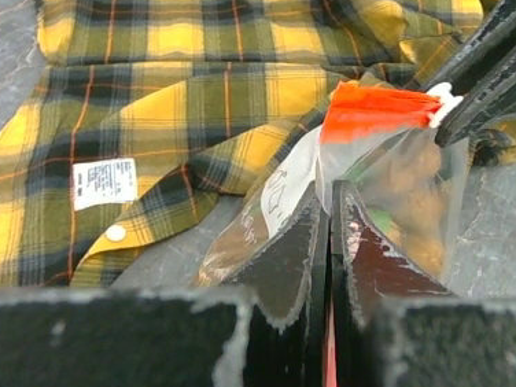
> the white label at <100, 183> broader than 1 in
yes
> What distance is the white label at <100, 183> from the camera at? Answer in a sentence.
That's 16.9 in.
